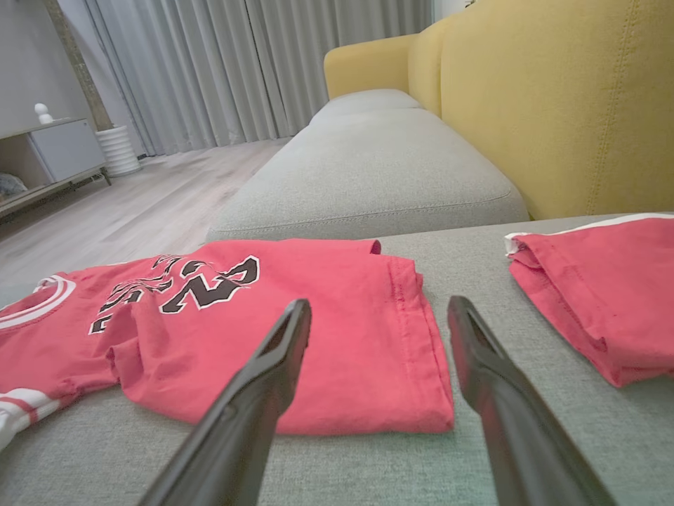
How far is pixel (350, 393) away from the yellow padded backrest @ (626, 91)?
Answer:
48.3 centimetres
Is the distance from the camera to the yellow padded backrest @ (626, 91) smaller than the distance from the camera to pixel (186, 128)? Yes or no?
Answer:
yes
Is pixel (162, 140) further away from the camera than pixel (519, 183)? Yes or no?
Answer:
yes
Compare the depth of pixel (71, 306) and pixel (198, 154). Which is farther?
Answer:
pixel (198, 154)
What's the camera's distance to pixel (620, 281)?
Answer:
17.3 centimetres
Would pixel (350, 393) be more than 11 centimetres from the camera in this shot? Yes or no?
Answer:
yes
